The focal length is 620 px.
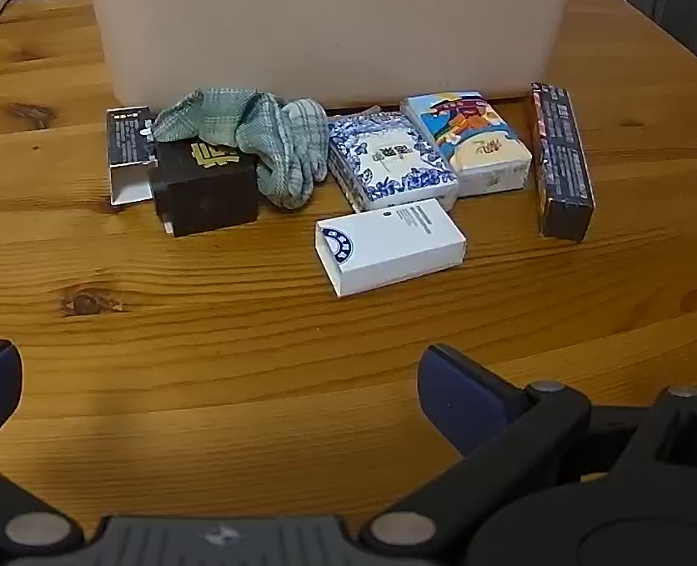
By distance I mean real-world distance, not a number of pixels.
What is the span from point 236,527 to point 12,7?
0.546 meters

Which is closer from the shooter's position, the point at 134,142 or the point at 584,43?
the point at 134,142

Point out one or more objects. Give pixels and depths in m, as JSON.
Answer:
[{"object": "dark brown box", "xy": [209, 189], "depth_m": 0.268}, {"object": "green checked cloth", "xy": [262, 143], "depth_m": 0.258}, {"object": "long dark box", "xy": [560, 159], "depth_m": 0.307}, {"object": "blue-and-white tissue pack", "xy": [387, 159], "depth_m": 0.295}, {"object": "white box", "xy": [387, 247], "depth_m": 0.265}, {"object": "colourful tissue pack", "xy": [470, 138], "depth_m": 0.313}]

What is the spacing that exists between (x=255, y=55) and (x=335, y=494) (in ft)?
0.722

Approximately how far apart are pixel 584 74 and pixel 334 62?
0.216 metres

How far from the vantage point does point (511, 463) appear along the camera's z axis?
0.272ft

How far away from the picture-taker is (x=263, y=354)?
24.1cm

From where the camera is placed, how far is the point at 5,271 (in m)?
0.254

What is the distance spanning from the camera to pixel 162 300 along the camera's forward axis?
0.833 feet

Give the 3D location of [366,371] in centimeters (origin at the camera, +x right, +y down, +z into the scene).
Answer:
(0.7, 3.4, 24.1)

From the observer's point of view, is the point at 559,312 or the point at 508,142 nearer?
the point at 559,312

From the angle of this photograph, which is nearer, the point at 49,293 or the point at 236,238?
the point at 49,293

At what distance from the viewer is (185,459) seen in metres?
0.207

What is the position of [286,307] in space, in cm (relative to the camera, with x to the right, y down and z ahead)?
(-2.6, 1.0, 25.8)

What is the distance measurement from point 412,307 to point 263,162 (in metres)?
0.091

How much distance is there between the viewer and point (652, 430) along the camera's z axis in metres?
0.087

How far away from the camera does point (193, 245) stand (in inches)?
10.90

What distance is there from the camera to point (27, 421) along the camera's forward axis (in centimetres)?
20.6
